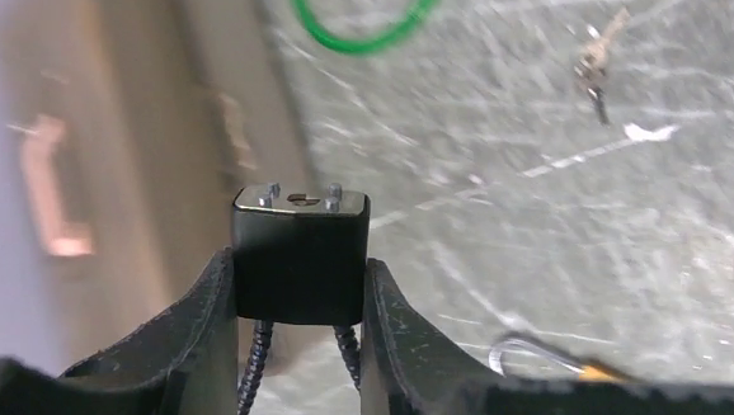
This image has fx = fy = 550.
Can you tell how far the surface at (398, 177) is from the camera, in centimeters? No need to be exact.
52 centimeters
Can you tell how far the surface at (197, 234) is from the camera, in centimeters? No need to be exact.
45 centimeters
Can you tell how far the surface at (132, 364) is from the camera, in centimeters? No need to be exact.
8 centimeters
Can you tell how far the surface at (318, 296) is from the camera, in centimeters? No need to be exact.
14 centimeters
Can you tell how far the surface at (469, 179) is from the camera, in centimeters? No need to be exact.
48 centimeters
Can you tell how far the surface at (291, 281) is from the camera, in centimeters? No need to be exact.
13 centimeters
